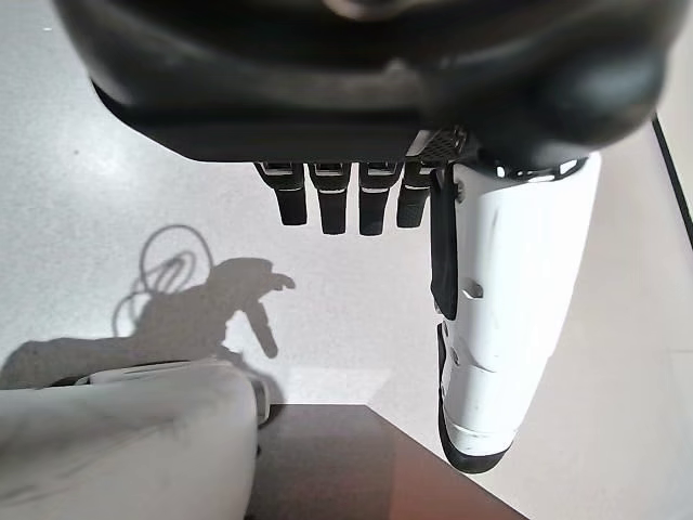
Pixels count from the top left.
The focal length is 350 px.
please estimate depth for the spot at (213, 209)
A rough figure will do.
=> about 0.60 meters
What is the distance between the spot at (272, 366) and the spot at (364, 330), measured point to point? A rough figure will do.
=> about 0.18 meters
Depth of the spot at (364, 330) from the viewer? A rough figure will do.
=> about 0.66 meters
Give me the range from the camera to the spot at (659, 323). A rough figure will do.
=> about 1.11 meters
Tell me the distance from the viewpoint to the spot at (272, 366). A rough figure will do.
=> about 0.57 meters
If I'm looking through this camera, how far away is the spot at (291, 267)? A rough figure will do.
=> about 0.63 meters
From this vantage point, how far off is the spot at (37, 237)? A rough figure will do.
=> about 0.48 meters
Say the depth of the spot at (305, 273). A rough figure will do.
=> about 0.64 meters
